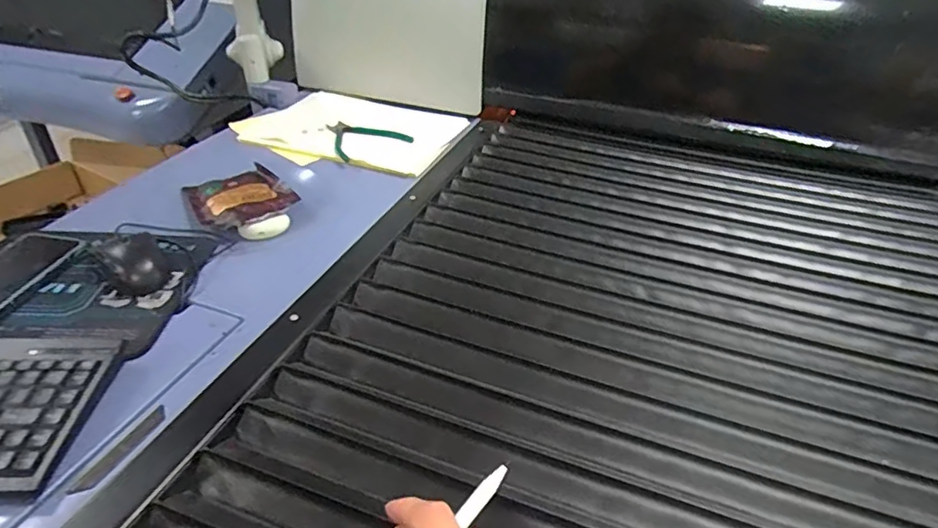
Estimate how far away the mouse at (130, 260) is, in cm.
62.2
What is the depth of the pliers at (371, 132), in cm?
94.0
